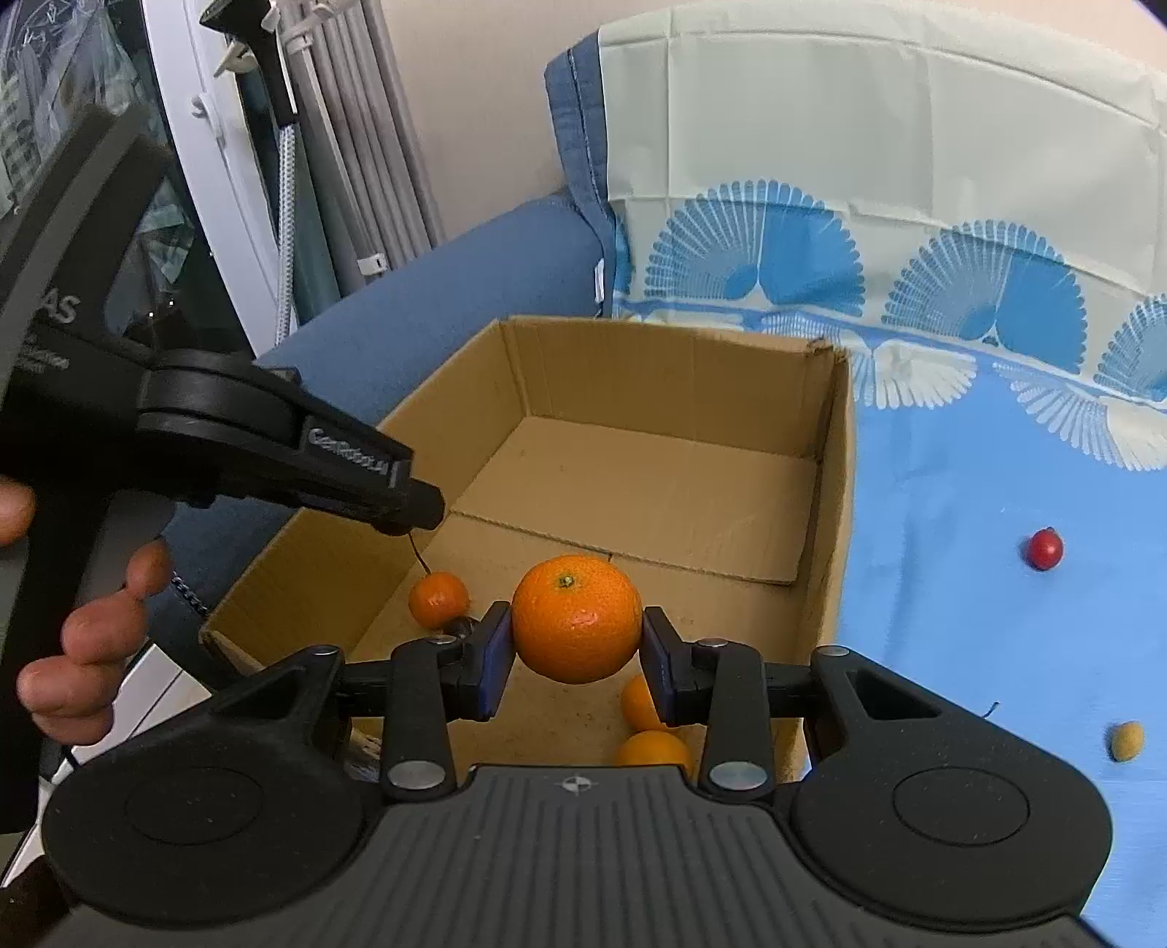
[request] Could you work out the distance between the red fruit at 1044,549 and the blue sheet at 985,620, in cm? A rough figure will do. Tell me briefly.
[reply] Close to 8 centimeters.
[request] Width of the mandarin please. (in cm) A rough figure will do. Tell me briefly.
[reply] Around 3 centimeters, I'd say.
